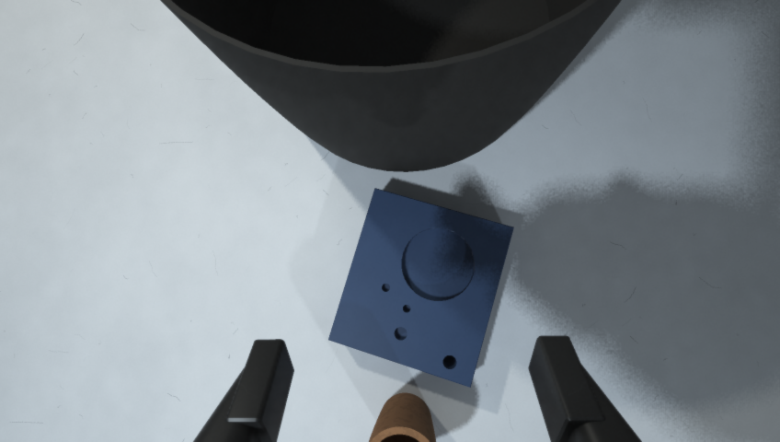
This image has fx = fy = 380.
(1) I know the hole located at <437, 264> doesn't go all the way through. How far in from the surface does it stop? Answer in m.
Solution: 0.005 meters.
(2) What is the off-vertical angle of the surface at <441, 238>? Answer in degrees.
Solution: 90°.
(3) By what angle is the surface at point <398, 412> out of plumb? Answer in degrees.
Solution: 2°.
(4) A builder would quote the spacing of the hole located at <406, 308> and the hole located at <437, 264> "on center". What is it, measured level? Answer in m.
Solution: 0.033 meters.
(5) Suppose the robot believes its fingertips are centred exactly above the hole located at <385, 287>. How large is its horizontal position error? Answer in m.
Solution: 0.021 meters.
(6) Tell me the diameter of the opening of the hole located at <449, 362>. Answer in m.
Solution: 0.008 meters.
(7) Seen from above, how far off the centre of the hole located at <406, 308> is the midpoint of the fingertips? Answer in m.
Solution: 0.006 meters.
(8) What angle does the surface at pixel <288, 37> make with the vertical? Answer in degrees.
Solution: 90°.
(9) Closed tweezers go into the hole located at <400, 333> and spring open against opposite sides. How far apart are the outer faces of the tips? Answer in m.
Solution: 0.008 meters.
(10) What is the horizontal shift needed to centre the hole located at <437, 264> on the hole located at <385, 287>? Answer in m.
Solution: 0.035 meters.
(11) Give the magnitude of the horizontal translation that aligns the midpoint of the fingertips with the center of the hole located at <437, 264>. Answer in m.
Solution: 0.028 meters.
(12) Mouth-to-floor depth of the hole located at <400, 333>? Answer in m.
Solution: 0.004 meters.
